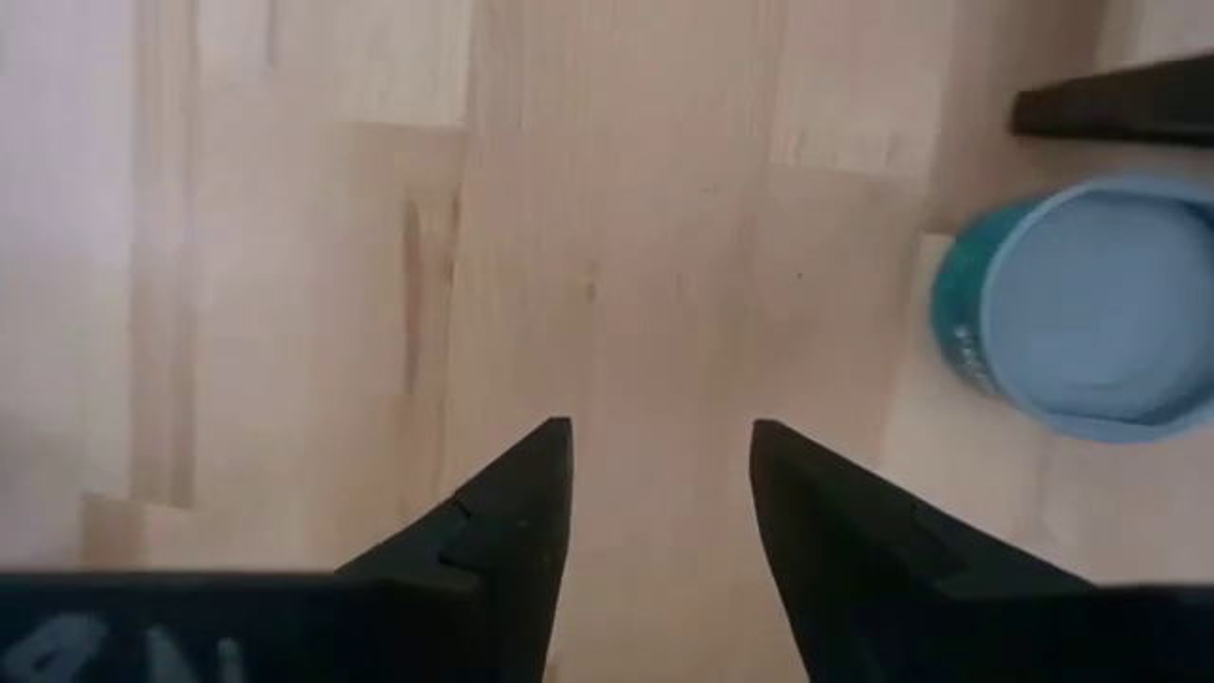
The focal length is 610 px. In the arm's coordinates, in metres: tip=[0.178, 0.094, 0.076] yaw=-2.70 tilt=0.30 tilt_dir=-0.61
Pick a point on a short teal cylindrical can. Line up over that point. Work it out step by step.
Short teal cylindrical can: at (1084, 310)
Going straight down, the gripper lands at: (674, 386)
Gap right in the picture ≈ 0.103 m
Gap up in the picture ≈ 0.022 m
Picture right, in the arm's axes = (cos(yaw), sin(yaw)) = (cos(-2.70), sin(-2.70)) = (-0.904, -0.427)
Picture up, in the arm's axes = (-sin(yaw), cos(yaw)) = (0.427, -0.904)
Move = gap right × picture right + gap up × picture up = 0.103 × (-0.904, -0.427) + 0.022 × (0.427, -0.904) = (-0.084, -0.064) m
Goal = tip + move = (0.178, 0.094) + (-0.084, -0.064) = (0.094, 0.030) m
Distance to move = √((-0.084)² + (-0.064)²) = 0.106 m
Already lined up (within 0.02 m)? 0.106 ≥ 0.02, so no
